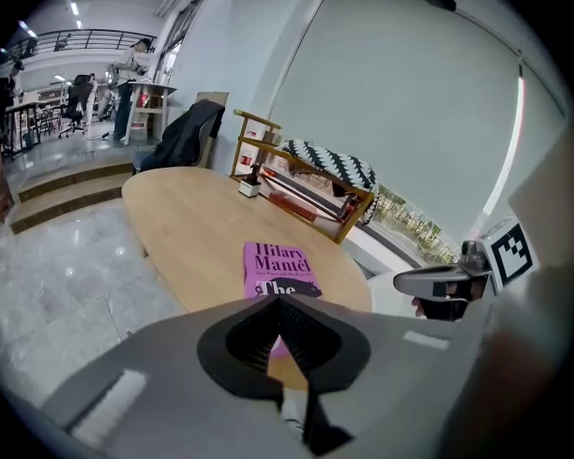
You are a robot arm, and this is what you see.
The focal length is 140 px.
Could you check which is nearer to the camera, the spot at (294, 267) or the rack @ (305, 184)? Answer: The spot at (294, 267).
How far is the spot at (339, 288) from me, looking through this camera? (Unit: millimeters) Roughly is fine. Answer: Approximately 373 mm.
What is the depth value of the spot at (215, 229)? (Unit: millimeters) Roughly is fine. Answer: Approximately 364 mm.
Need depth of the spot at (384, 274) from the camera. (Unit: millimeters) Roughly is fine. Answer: Approximately 622 mm.
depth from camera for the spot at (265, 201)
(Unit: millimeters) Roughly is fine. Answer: Approximately 624 mm.
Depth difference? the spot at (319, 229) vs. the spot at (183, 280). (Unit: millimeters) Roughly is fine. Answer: Approximately 368 mm.
